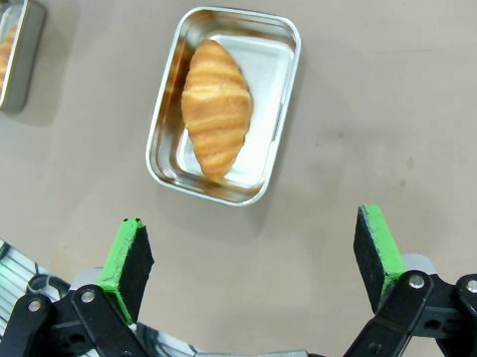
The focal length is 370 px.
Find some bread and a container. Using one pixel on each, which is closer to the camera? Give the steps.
Bread: at (217, 99), depth ≈ 35.0 cm
Container: at (5, 8), depth ≈ 48.0 cm
Depths: 35.0 < 48.0
Closer to the camera: bread
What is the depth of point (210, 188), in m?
0.379
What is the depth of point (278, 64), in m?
0.384
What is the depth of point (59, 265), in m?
0.443
